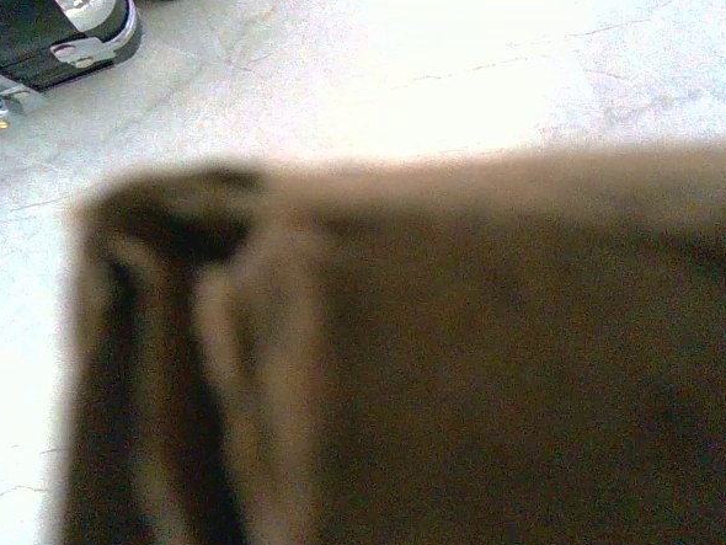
The spot at pixel (537,64) is at a depth of 213mm.
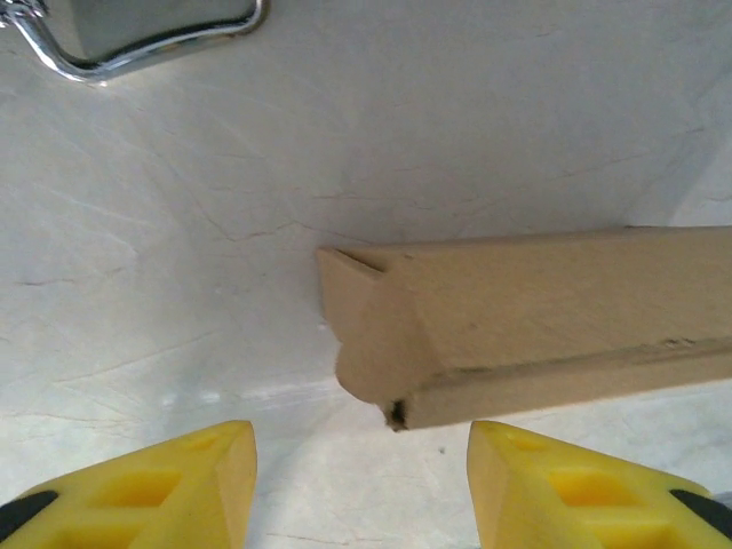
The spot at pixel (278,313) is at a depth of 251mm.
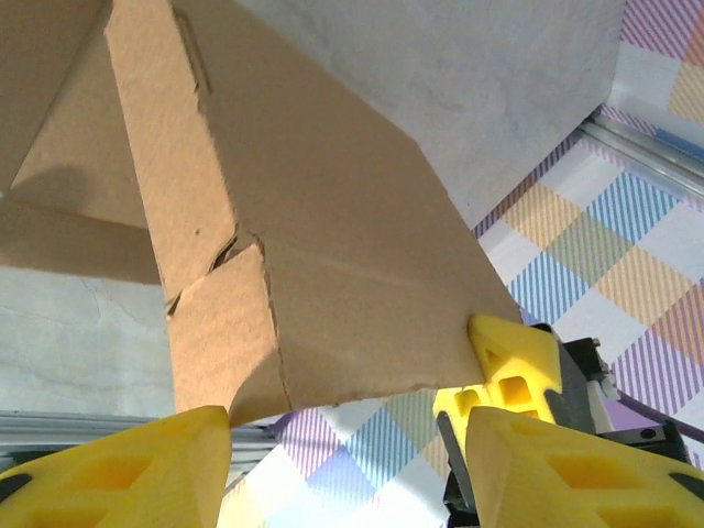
The spot at pixel (502,473) is at a depth of 73mm.
